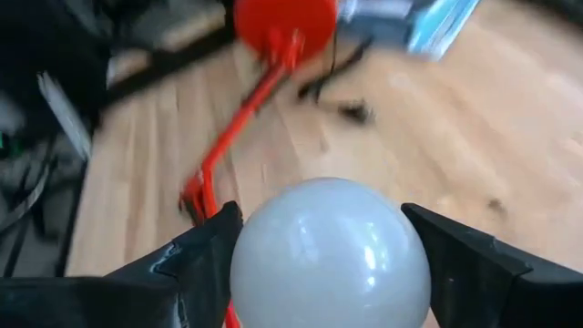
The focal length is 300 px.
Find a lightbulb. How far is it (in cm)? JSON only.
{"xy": [330, 255], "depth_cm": 7.4}
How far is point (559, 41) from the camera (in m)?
0.35
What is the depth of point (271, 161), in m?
0.39
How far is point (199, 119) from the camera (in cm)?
49.3
